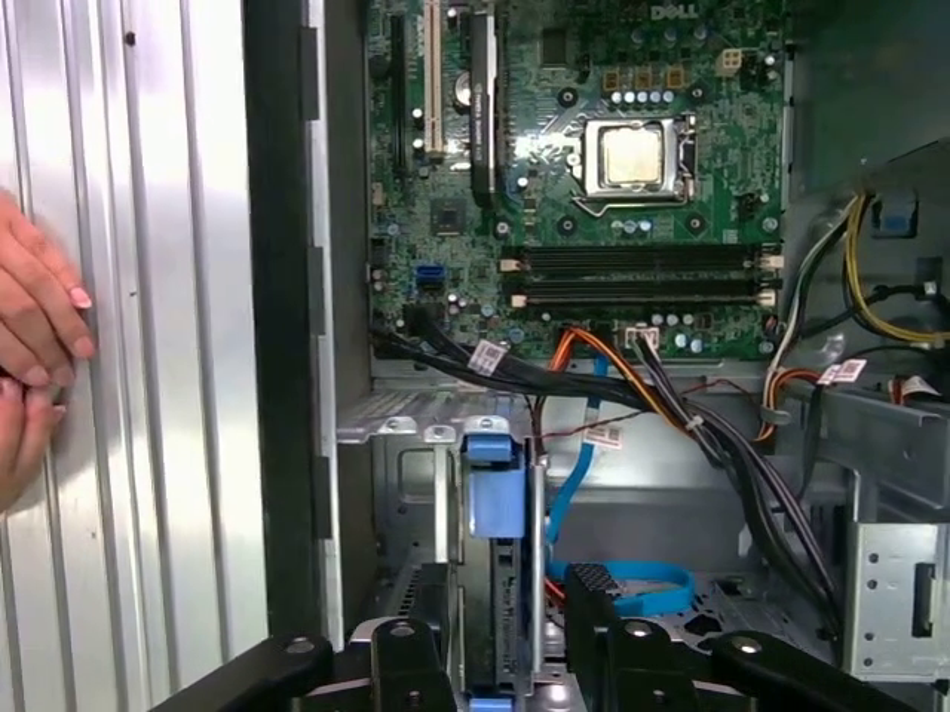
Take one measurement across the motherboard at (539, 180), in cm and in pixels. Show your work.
True span ≈ 24.4 cm
Edge pixels: (371, 180), (781, 180)
Apparent span = 781 - 371 = 410 px
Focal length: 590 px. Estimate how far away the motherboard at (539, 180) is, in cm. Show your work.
Distance from the camera = focal length × true span / apparent span = 590 × 24.4 / 410 = 35.1 cm
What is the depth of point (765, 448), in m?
0.33
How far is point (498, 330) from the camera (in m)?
0.36
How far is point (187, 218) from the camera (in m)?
0.39
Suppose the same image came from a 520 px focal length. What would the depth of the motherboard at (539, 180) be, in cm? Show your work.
Distance from the camera = focal length × true span / apparent span = 520 × 24.4 / 410 = 30.9 cm
